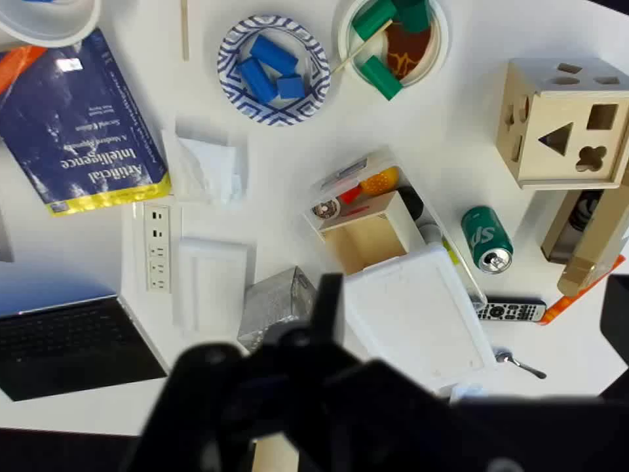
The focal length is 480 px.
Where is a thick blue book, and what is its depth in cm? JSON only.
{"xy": [50, 94], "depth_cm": 64.8}
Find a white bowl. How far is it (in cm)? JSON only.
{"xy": [50, 25], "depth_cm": 60.7}
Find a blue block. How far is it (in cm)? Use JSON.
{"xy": [265, 51], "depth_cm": 65.8}
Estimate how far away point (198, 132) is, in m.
0.736
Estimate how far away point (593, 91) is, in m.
0.606
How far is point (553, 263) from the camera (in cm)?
89.4
